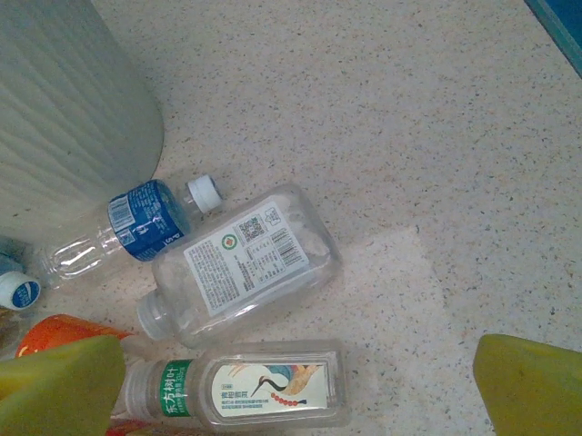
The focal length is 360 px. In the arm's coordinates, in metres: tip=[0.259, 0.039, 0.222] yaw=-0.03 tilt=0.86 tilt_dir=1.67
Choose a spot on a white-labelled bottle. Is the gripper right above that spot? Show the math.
White-labelled bottle: pixel (269, 252)
Spot straight below the gripper: (331, 362)
Gap right in the image: about -0.043 m
Gap up in the image: about 0.080 m
Image right, in the arm's axes = (cos(yaw), sin(yaw)) = (cos(-0.03), sin(-0.03)) = (1.000, -0.030)
Image up, in the arm's axes = (-sin(yaw), cos(yaw)) = (0.030, 1.000)
Move = gap right * image right + gap up * image up = -0.043 * (1.000, -0.030) + 0.080 * (0.030, 1.000) = (-0.041, 0.081) m
Goal = tip + move = (0.259, 0.039) + (-0.041, 0.081) = (0.218, 0.120) m
Length of the move = sqrt((-0.041)^2 + 0.081^2) = 0.091 m
Lined up (within 0.02 m)? 0.091 >= 0.02, so no
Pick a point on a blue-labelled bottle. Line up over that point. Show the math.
Blue-labelled bottle: pixel (146, 218)
Spot straight below the gripper: (331, 362)
Gap right in the image: about -0.144 m
Gap up in the image: about 0.111 m
Image right, in the arm's axes = (cos(yaw), sin(yaw)) = (cos(-0.03), sin(-0.03)) = (1.000, -0.030)
Image up, in the arm's axes = (-sin(yaw), cos(yaw)) = (0.030, 1.000)
Move = gap right * image right + gap up * image up = -0.144 * (1.000, -0.030) + 0.111 * (0.030, 1.000) = (-0.141, 0.115) m
Goal = tip + move = (0.259, 0.039) + (-0.141, 0.115) = (0.118, 0.154) m
Length of the move = sqrt((-0.141)^2 + 0.115^2) = 0.182 m
Lined up before the move (within 0.02 m)? 0.182 >= 0.02, so no
